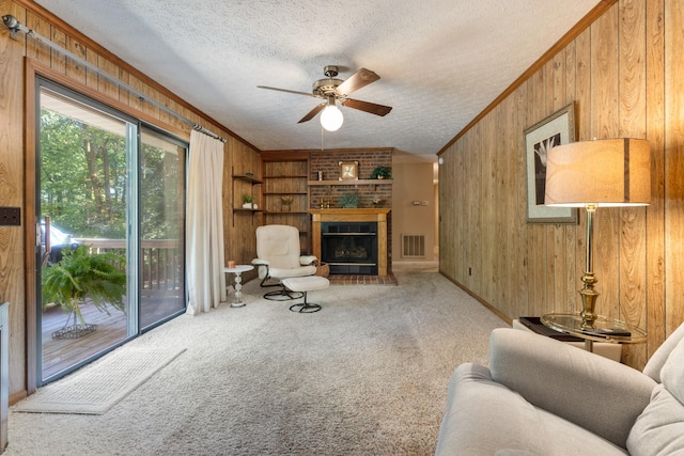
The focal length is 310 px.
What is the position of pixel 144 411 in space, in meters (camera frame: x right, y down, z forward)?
(-1.08, 1.00, 1.71)

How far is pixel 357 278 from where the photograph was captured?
5.46m

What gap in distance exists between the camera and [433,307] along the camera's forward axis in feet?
12.4

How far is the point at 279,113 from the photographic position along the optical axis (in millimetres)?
3846

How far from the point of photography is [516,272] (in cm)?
307

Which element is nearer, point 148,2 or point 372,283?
point 148,2

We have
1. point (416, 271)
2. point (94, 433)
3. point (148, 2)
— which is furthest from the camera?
point (416, 271)

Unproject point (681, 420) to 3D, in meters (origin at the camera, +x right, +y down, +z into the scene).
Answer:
(0.90, 0.51, 0.83)

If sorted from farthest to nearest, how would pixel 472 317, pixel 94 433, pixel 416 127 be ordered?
pixel 416 127, pixel 472 317, pixel 94 433

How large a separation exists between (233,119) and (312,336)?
2945 millimetres

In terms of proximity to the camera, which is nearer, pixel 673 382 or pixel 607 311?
pixel 673 382

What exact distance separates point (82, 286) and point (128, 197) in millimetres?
844

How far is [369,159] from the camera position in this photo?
596 centimetres

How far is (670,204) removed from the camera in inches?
58.7

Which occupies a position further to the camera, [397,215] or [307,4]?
[397,215]

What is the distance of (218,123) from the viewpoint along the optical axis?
4.25m

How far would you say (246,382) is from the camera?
201 centimetres

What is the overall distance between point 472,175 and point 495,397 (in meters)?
3.75

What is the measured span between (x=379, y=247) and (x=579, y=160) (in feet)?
14.4

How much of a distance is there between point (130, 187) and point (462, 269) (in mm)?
4345

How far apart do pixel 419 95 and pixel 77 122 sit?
9.78 feet

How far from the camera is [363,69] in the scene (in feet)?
7.23

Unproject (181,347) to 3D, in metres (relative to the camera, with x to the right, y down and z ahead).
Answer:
(-1.32, 0.98, 2.57)
